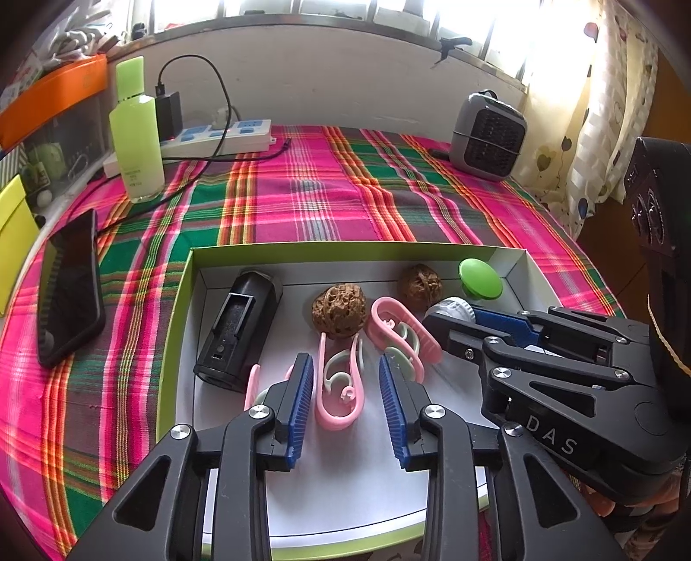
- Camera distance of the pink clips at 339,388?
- 12 cm.
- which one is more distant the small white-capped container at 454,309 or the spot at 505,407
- The small white-capped container at 454,309.
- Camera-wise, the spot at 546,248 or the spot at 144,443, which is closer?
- The spot at 144,443.
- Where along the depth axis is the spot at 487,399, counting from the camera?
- 8 cm.
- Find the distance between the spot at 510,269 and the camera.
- 20 cm.
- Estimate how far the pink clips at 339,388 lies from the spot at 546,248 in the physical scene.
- 31 cm.
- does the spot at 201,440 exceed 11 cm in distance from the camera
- No.
